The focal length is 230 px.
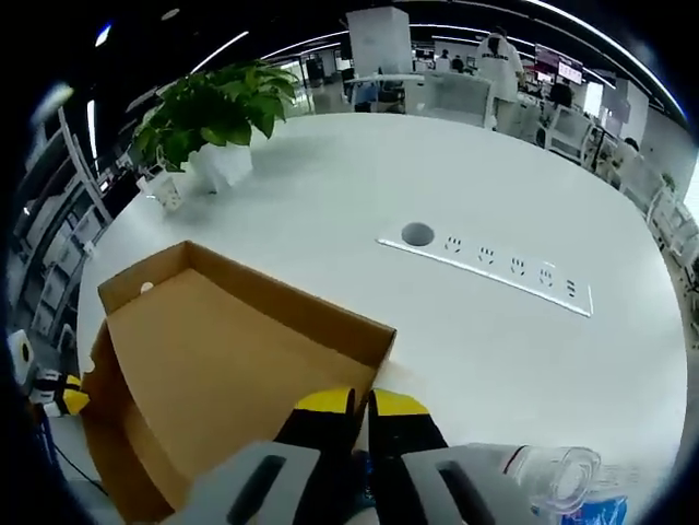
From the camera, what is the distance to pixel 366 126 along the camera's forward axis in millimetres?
570

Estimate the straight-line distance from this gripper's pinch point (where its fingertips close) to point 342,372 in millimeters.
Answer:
52

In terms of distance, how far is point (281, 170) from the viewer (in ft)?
1.45

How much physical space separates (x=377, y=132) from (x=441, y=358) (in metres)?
0.57

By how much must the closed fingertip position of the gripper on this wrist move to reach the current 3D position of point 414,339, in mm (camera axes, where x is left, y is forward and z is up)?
(-37, 70, 4)

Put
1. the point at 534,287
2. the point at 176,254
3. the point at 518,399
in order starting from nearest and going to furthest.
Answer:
the point at 518,399 < the point at 534,287 < the point at 176,254

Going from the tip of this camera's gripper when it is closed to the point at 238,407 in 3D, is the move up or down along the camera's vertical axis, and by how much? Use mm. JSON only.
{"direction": "down", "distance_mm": 41}

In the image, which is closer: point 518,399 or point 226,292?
point 518,399

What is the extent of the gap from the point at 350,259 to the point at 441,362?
14.8 centimetres

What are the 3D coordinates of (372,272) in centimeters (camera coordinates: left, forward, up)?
(-1.3, 24.6, 0.9)

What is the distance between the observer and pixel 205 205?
16.24 inches

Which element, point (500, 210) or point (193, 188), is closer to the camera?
point (500, 210)

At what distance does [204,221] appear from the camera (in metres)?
0.37

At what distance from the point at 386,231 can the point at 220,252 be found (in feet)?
0.81

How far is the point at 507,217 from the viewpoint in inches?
11.03

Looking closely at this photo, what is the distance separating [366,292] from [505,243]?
0.621 ft

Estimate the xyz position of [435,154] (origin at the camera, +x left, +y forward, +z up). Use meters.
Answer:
(-0.155, 0.412, 0.265)

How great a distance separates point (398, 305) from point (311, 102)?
5.43 m

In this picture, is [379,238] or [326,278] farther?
[379,238]

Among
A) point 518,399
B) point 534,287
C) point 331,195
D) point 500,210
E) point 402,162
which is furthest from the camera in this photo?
point 402,162

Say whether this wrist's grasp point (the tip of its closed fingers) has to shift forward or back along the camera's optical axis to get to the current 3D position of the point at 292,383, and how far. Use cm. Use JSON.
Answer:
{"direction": "forward", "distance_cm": 3.3}

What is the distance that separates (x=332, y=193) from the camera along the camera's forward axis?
0.35m

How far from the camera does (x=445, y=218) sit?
287 mm

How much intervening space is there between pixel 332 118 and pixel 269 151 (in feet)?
1.01

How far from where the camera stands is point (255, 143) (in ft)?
2.08

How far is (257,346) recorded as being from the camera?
183 mm

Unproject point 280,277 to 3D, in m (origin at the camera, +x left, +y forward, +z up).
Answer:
(0.094, 0.258, 0.005)
